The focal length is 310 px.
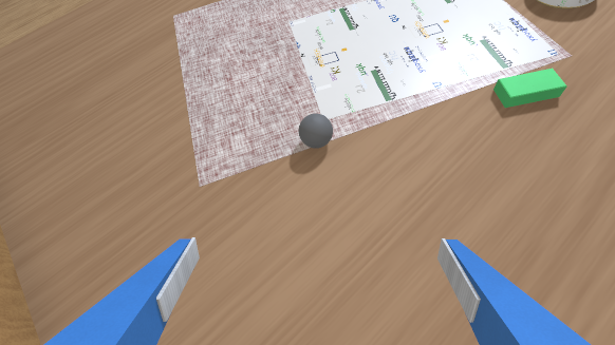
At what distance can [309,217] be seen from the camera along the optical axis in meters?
0.315

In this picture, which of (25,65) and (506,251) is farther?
(25,65)

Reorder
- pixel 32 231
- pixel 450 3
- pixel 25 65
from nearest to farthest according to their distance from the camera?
1. pixel 32 231
2. pixel 450 3
3. pixel 25 65

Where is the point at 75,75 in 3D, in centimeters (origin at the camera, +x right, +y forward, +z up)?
(-35.7, 50.1, 15.0)

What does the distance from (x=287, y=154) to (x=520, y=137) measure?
249 mm

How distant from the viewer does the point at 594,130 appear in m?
0.315

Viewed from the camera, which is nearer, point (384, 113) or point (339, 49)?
point (384, 113)

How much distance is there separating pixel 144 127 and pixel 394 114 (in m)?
0.318

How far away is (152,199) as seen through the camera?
1.167 feet

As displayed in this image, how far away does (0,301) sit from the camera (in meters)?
0.291

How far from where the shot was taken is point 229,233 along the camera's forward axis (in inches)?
12.57

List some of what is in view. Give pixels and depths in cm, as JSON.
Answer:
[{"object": "block", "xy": [529, 88], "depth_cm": 33.4}, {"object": "ball", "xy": [315, 131], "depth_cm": 32.7}]

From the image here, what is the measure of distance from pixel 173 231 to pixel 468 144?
0.323 metres

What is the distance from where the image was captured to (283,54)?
1.482 feet

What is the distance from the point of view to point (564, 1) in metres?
0.404

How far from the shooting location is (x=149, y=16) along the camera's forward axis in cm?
55.9

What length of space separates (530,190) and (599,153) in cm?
8.3

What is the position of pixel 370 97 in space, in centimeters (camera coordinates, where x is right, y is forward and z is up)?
(7.7, 38.4, 9.2)
